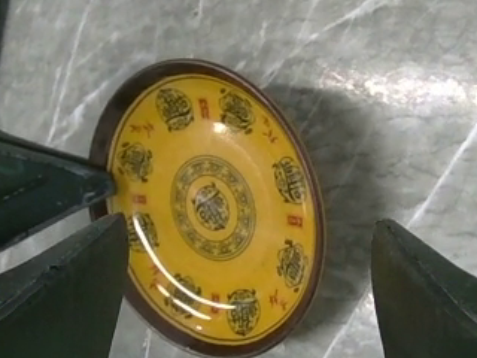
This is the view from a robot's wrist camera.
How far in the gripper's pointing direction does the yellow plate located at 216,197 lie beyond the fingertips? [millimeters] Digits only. 95
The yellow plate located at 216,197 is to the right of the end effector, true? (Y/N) N.
